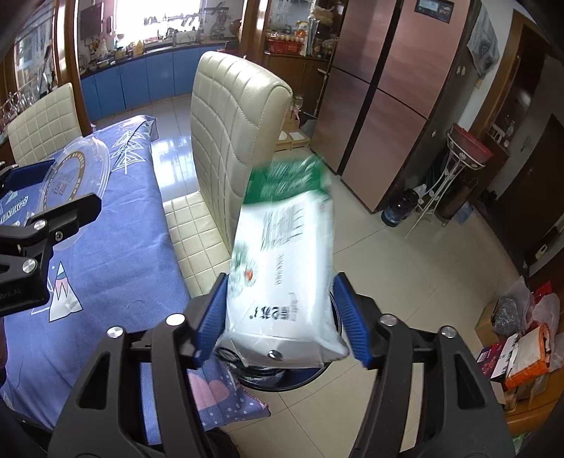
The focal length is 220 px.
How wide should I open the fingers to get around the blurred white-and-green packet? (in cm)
5.2 centimeters
